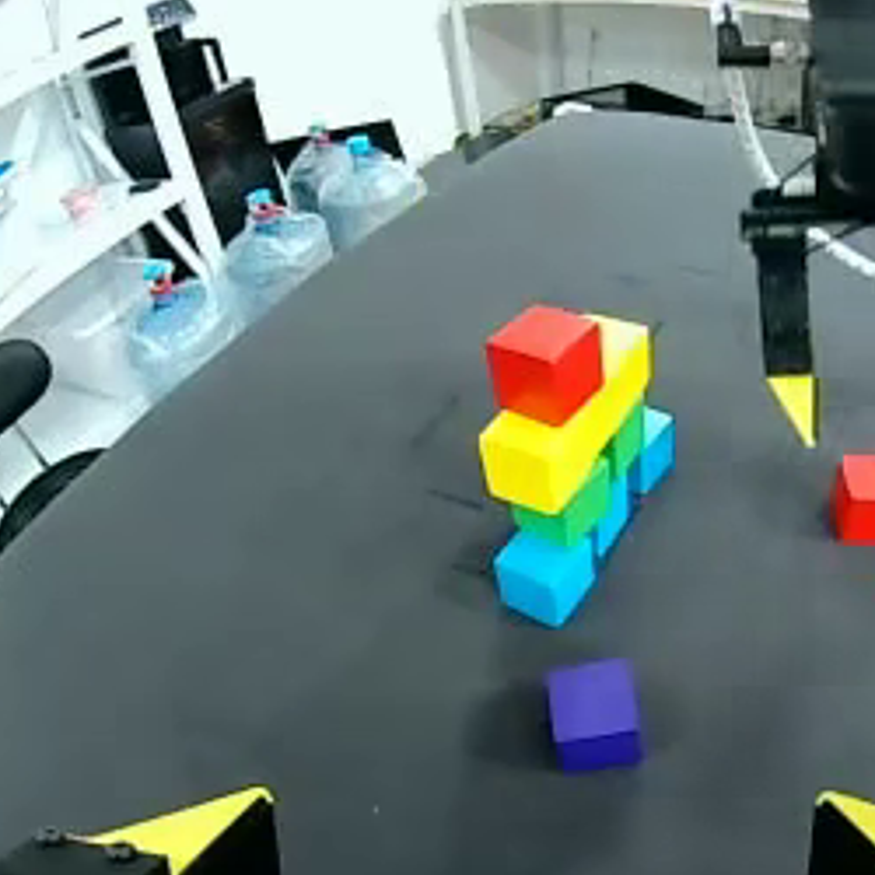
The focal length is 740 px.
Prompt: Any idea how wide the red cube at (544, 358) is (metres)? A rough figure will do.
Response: 0.04 m.

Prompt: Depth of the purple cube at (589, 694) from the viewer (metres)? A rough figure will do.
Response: 0.26 m.

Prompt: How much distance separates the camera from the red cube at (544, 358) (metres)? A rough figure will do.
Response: 0.25 m.

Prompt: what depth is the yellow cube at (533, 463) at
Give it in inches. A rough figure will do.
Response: 10 in.

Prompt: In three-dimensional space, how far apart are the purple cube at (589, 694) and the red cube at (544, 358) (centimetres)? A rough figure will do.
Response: 12 cm.

